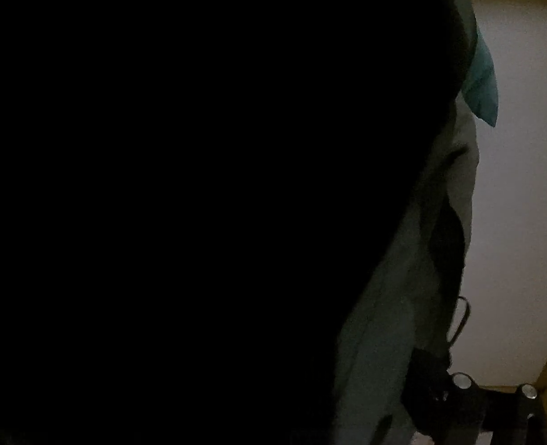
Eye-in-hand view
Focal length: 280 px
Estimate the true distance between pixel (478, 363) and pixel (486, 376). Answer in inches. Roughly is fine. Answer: 5 in
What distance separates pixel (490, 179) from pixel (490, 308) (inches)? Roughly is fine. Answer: 25 in
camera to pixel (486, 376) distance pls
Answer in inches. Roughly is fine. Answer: 42 in
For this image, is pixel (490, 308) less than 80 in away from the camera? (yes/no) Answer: yes
